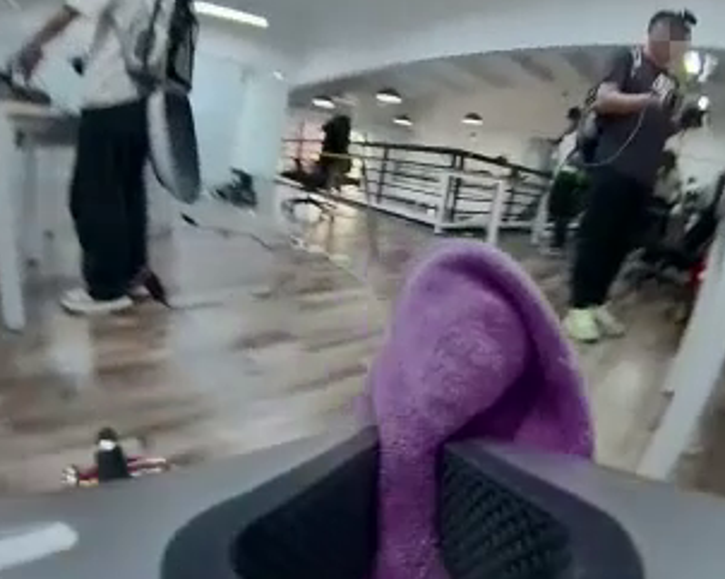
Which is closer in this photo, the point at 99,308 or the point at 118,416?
the point at 118,416

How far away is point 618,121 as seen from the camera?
1243 millimetres

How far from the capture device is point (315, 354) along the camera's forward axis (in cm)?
126.8

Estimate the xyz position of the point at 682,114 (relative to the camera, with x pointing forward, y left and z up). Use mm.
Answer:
(1095, -1362, 739)

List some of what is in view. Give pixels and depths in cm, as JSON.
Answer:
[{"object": "purple fuzzy cloth", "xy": [466, 342], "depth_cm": 10.0}]

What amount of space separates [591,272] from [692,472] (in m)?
1.031

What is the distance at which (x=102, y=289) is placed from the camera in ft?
4.284

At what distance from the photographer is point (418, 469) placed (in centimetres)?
10.1

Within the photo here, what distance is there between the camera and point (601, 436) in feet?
3.021

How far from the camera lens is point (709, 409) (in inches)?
39.57

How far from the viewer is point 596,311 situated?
63.83 inches

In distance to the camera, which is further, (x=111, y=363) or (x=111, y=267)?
(x=111, y=267)

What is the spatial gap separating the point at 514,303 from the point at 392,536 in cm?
8.3

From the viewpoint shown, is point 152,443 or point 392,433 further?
point 152,443

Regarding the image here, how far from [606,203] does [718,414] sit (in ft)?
3.325

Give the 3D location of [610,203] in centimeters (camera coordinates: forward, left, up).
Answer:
(137.4, -110.8, 37.6)

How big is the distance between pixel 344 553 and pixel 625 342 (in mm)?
1997

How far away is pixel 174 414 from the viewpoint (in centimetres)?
89.8
